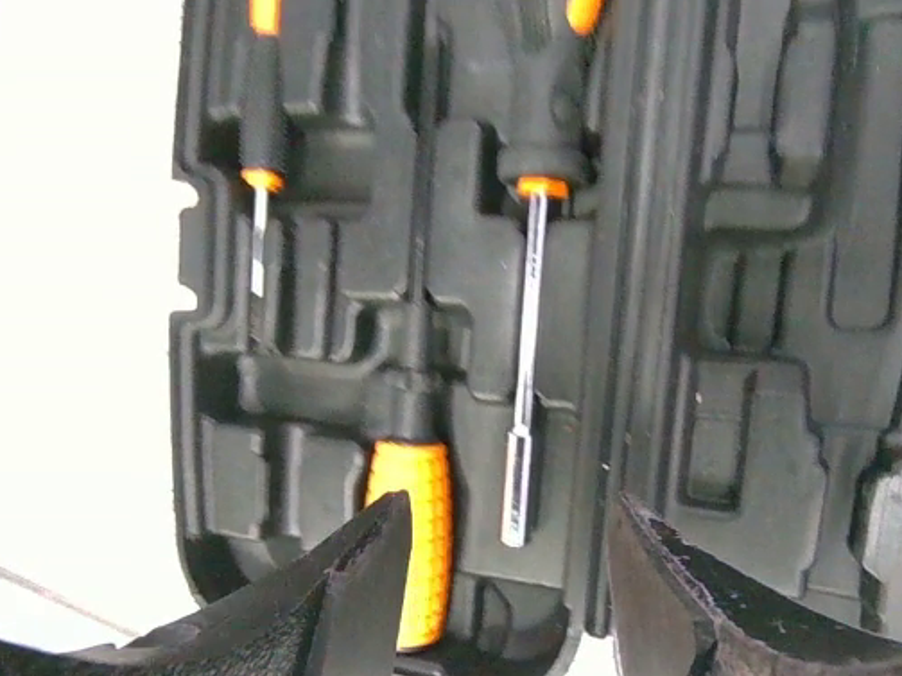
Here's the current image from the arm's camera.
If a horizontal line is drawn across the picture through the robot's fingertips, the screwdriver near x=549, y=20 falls above it.
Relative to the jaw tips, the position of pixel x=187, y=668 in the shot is lower.
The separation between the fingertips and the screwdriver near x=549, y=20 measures 12.6 centimetres.
